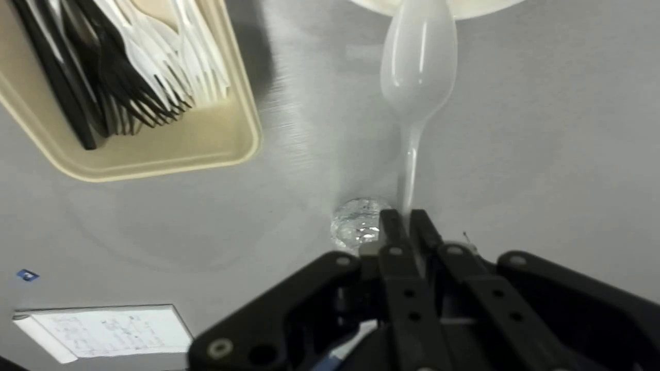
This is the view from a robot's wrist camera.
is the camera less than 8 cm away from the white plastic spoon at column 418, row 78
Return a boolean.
false

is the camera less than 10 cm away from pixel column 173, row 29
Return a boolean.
false

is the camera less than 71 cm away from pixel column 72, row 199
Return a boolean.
true

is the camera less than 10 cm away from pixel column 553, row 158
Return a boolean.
false

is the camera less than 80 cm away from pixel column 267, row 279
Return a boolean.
true

